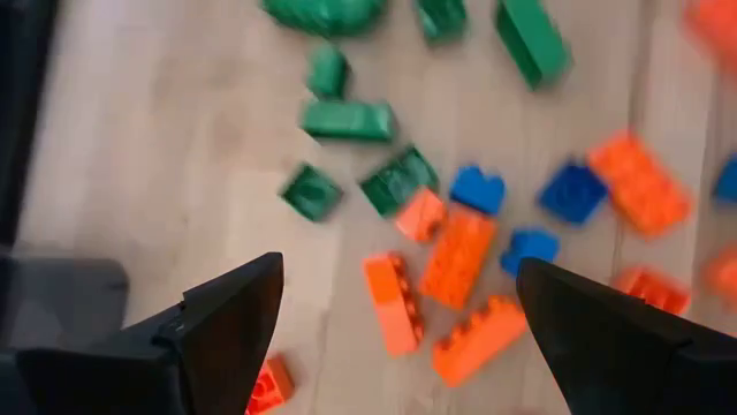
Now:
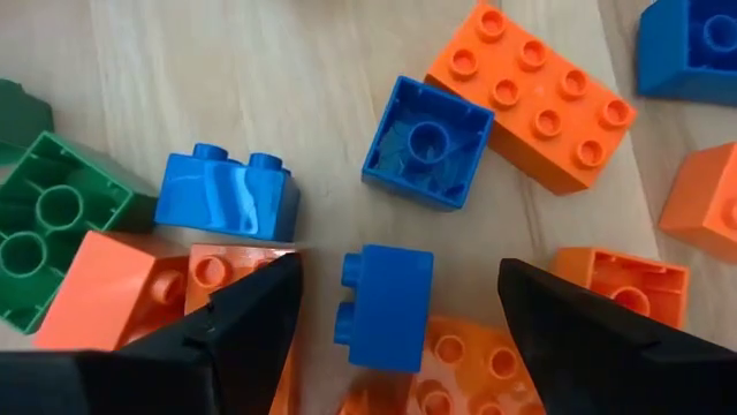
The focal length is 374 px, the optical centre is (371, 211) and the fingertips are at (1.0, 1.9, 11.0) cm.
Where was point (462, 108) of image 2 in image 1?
[596, 183]
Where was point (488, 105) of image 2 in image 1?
[615, 182]
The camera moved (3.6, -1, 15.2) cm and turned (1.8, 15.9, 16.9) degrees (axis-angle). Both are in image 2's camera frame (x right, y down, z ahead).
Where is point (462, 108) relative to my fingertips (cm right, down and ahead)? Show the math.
Match in image 1: (596, 183)
Lens distortion: small
With the camera's turn undone = (596, 183) rotated by (-1.8, -15.9, -16.9) degrees = (459, 154)
Shift in y = 154 − 108 = 46 px
Pixels from centre = 154 − 211 = -57 px
Depth = (focal length × move down − pixels from centre × move ahead) ÷ shift = (374 × (-1) − (-57) × 15.2) ÷ 46 = (-374 − (-866.4)) ÷ 46 = 492.4 ÷ 46 = 10.7 cm
Right of the camera = (x − centre x) × depth ÷ focal length = (462 − 371) × 10.7 ÷ 374 = 2.6 cm
Down from the camera = (y − centre y) × depth ÷ focal length = (108 − 211) × 10.7 ÷ 374 = -2.9 cm
From the fingertips = (right, down, depth) − fingertips = (2.6, -2.9, 10.7) − (1.0, 1.9, 11.0) = (1.6, -4.8, -0.3) cm
Between the fingers? no
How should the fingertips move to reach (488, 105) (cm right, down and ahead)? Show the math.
Match in image 1: (615, 182)
Lens distortion: small
With the camera's turn undone = (615, 182) rotated by (-1.8, -15.9, -16.9) degrees = (473, 149)
Shift in y = 149 − 105 = 44 px
Pixels from centre = 149 − 211 = -62 px
Depth = (focal length × move down − pixels from centre × move ahead) ÷ shift = (374 × (-1) − (-62) × 15.2) ÷ 44 = (-374 − (-942.4)) ÷ 44 = 568.4 ÷ 44 = 12.9 cm
Right of the camera = (x − centre x) × depth ÷ focal length = (488 − 371) × 12.9 ÷ 374 = 4.0 cm
Down from the camera = (y − centre y) × depth ÷ focal length = (105 − 211) × 12.9 ÷ 374 = -3.7 cm
From the fingertips = (right, down, depth) − fingertips = (4.0, -3.7, 12.9) − (1.0, 1.9, 11.0) = (3.0, -5.6, 1.9) cm
Between the fingers? no
